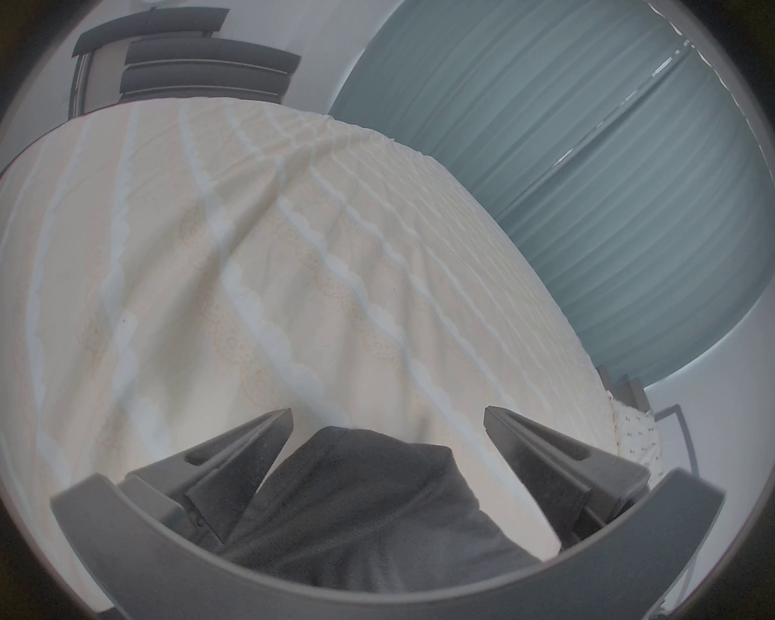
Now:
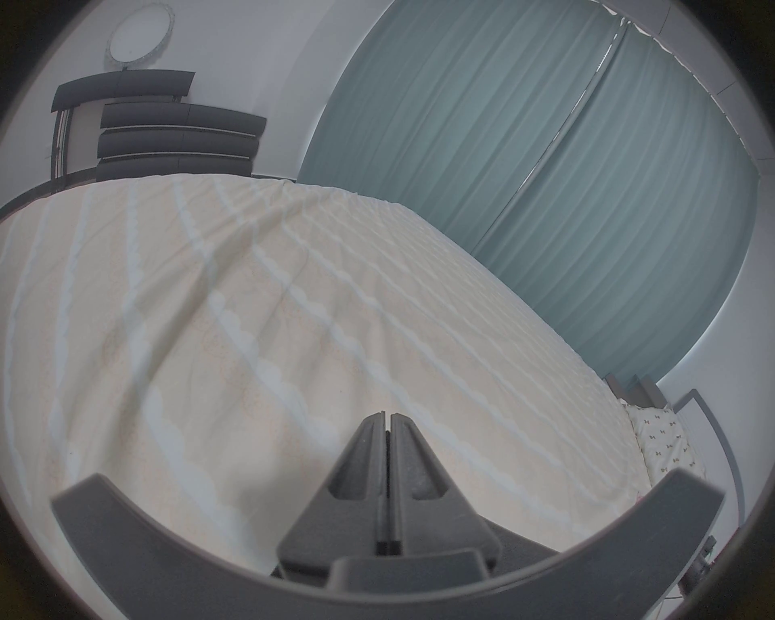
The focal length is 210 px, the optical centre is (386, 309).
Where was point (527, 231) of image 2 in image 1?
[553, 209]
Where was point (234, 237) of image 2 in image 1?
[296, 155]
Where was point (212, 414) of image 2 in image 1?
[290, 286]
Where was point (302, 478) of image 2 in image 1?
[364, 348]
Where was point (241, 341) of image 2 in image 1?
[312, 236]
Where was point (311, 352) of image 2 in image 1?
[368, 256]
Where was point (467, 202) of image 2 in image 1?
[498, 169]
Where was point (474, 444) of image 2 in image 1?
[487, 363]
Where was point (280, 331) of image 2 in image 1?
[343, 235]
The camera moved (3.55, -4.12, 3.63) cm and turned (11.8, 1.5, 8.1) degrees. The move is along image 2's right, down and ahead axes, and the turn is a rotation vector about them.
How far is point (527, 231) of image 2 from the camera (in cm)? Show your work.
Same point in image 1: (553, 209)
Lens distortion: too large to triangulate
Depth ≈ 103.0 cm
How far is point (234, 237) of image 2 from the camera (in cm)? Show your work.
Same point in image 1: (296, 155)
Lens distortion: too large to triangulate
Depth ≈ 19.4 cm
